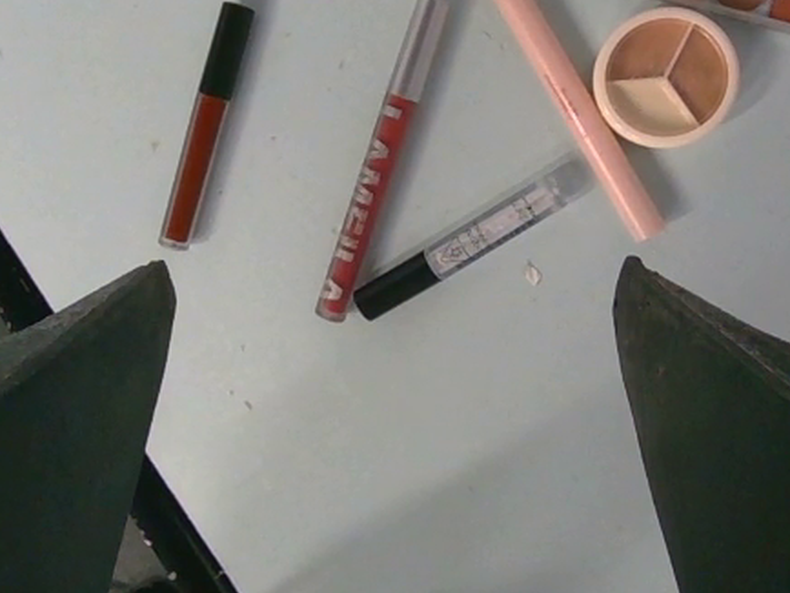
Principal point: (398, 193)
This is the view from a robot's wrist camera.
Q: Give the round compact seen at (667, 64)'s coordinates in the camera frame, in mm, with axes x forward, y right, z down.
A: (276, 95, -45)
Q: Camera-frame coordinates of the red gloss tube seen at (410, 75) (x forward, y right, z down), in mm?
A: (301, 5, -45)
